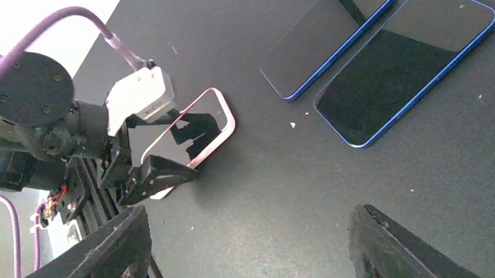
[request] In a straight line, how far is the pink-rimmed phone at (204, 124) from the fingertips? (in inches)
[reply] 12.1 inches
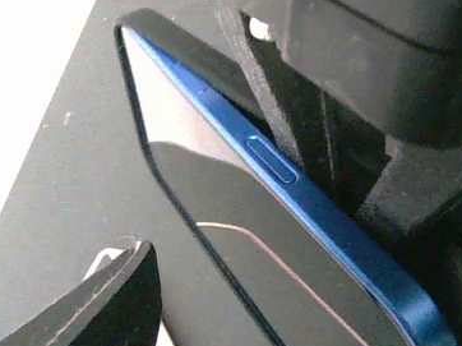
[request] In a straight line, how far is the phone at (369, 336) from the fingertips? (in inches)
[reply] 0.7 inches
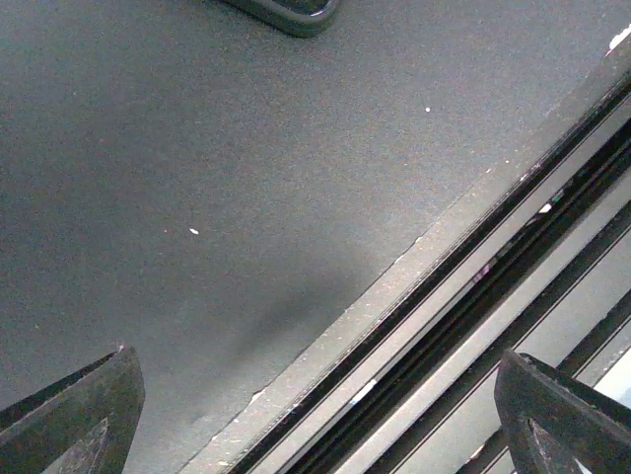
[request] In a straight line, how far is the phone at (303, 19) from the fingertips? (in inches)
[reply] 5.2 inches
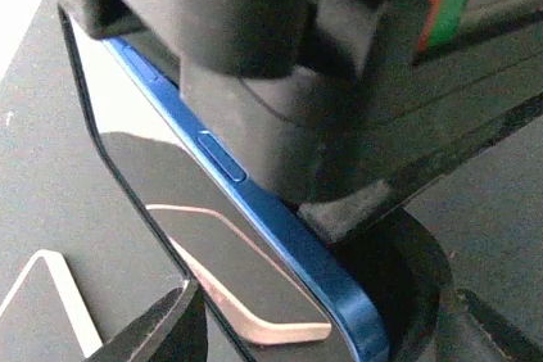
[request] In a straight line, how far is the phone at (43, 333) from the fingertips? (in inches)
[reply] 10.6 inches
